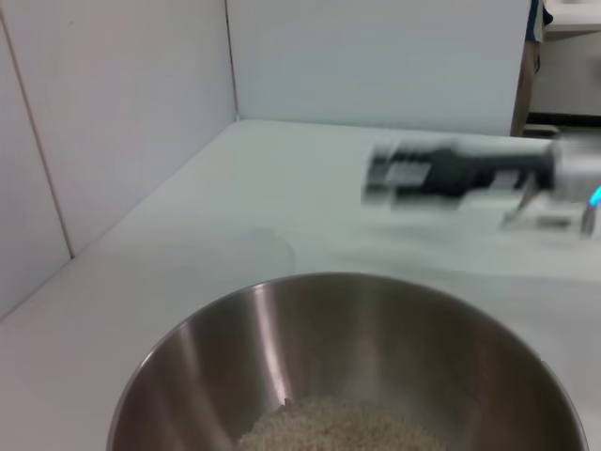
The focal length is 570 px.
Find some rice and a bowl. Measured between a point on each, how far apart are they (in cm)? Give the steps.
Rice: pixel (338, 430), depth ≈ 36.9 cm
Bowl: pixel (375, 348), depth ≈ 37.9 cm
Gap in the image plane ≈ 5.6 cm
Depth gap = 37.9 - 36.9 = 1.0 cm
Straight-line distance = √(gap in the image plane² + depth gap²) = √(5.6² + 1.0²) = 5.7 cm
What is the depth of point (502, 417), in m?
0.321
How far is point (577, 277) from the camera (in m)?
0.502
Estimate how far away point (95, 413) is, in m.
0.399
